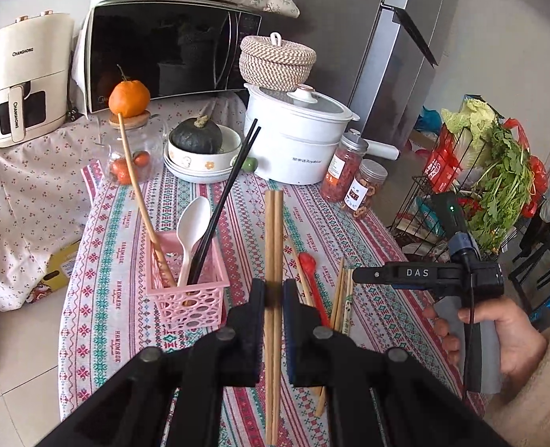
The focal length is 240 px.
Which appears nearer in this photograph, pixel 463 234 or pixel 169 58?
pixel 463 234

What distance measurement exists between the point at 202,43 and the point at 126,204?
0.421m

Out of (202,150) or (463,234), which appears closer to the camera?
(463,234)

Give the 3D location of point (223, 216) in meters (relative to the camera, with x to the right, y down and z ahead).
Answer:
(-0.088, -0.012, 0.414)

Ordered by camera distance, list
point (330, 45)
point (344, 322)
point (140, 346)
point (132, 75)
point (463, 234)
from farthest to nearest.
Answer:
point (330, 45), point (132, 75), point (344, 322), point (140, 346), point (463, 234)

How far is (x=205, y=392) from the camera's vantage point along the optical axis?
5.1 centimetres

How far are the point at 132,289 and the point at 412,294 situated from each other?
0.440 m

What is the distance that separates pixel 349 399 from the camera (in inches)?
1.89

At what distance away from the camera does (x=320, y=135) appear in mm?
433

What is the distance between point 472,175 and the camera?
389mm

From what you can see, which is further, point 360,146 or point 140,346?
point 360,146

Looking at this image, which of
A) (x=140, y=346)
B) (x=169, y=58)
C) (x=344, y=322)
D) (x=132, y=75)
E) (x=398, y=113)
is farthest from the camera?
(x=398, y=113)

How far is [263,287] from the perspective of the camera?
0.116m

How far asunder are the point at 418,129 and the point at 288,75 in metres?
2.412

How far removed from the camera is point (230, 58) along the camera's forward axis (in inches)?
20.78

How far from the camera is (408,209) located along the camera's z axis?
61.6 cm

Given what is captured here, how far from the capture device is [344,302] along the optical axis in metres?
0.336

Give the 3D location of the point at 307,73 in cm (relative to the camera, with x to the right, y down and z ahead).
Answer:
(7.1, -32.4, 45.5)

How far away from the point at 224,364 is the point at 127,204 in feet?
1.303

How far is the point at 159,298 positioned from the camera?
0.196 metres

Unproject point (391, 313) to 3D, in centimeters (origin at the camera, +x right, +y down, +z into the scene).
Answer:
(18.4, 14.1, 33.4)

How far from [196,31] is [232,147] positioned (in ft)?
1.042

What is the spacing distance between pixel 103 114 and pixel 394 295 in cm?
70.3
